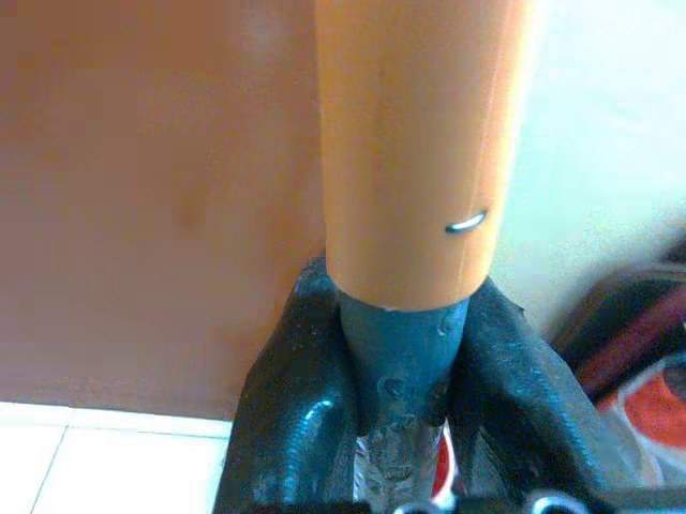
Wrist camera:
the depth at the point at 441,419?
3.1 in.
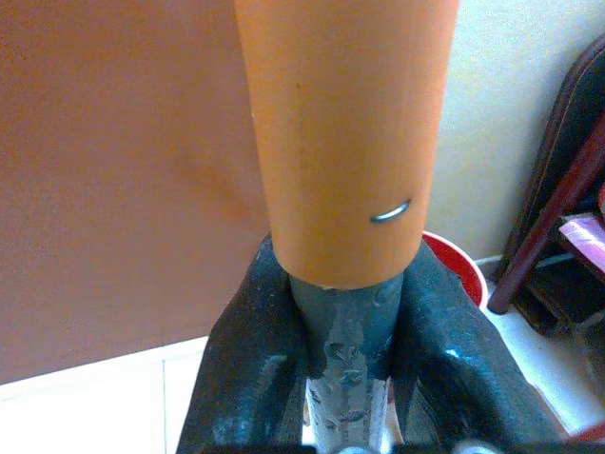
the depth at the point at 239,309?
2.6 in.
